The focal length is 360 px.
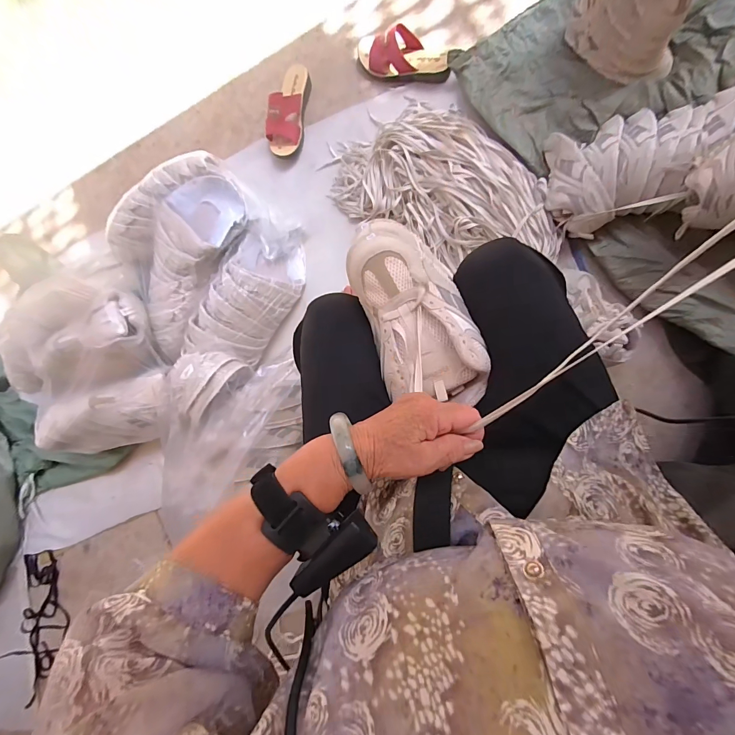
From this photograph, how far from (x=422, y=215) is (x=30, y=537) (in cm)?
135.1

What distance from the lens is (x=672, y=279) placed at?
0.711m

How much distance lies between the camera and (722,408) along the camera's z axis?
0.690 meters

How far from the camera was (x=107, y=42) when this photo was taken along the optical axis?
54.20 inches

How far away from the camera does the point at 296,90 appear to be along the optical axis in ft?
2.945

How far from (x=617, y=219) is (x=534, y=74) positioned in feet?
1.295

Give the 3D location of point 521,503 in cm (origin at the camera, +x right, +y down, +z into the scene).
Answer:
(12.0, 10.6, 27.8)

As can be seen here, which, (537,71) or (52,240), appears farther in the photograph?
(52,240)

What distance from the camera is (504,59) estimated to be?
80.9 centimetres

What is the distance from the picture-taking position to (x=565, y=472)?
11.80 inches

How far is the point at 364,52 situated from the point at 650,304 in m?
0.885

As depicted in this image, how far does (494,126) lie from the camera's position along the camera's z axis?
0.791 m

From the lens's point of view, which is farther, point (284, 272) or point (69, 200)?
point (69, 200)

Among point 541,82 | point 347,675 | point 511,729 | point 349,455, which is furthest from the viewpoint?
point 541,82

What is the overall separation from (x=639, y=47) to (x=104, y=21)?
1781mm

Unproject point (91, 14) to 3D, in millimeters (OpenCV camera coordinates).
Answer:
(-1009, -1291, 1301)

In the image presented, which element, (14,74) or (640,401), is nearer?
(640,401)

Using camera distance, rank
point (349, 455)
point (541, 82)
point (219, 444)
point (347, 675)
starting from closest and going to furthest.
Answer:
point (347, 675) → point (349, 455) → point (219, 444) → point (541, 82)

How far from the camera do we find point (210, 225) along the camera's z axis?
77.9 cm

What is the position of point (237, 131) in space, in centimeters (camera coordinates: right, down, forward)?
(-34.8, -63.3, 95.4)

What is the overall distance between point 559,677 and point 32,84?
2.152 m

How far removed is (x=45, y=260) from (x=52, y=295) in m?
0.313

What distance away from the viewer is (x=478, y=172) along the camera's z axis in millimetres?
725
